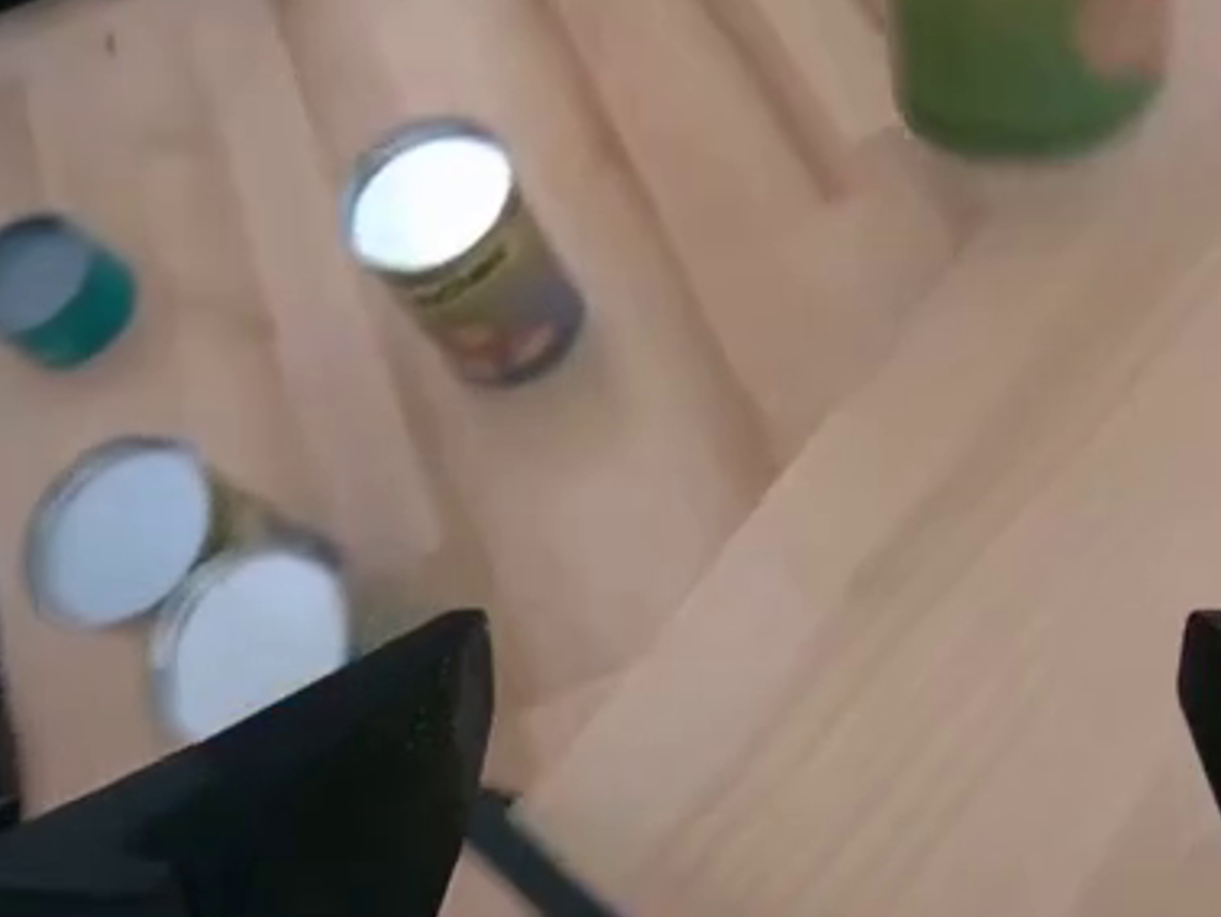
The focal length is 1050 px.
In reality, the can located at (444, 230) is 5.8 centimeters wide.
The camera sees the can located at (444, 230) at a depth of 37.7 centimeters.
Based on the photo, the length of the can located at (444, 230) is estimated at 11.0 centimeters.
